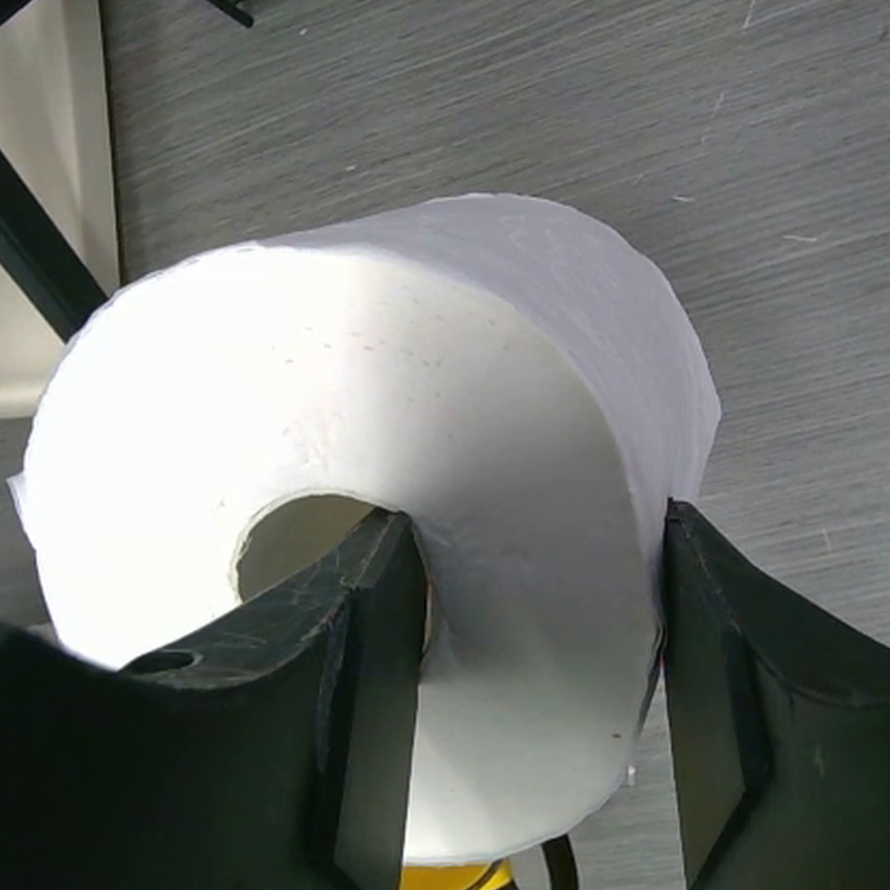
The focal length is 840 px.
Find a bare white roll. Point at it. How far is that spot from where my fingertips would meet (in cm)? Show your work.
Where the fingertips would meet: pixel (547, 521), depth ~ 14.9 cm
Bare white roll: pixel (470, 365), depth ~ 11.6 cm
Ahead = object depth - fingertip depth = 11.6 - 14.9 = -3.3 cm
Right of the fingertips ~ -1.0 cm
Down from the fingertips ~ -2.5 cm
Distance = sqrt(ahead**2 + right**2 + down**2) = sqrt((-3.3)**2 + (-1.0)**2 + (-2.5)**2) = 4.3 cm
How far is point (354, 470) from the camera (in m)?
0.12
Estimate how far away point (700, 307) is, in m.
0.33
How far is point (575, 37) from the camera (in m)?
0.33
